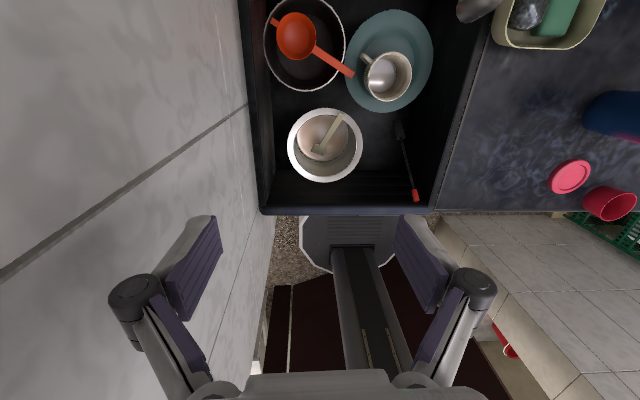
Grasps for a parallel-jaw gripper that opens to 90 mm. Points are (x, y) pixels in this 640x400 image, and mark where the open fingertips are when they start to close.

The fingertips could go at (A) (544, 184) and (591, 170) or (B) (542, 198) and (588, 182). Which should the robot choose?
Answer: A

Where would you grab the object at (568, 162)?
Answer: [[550, 194], [586, 155]]

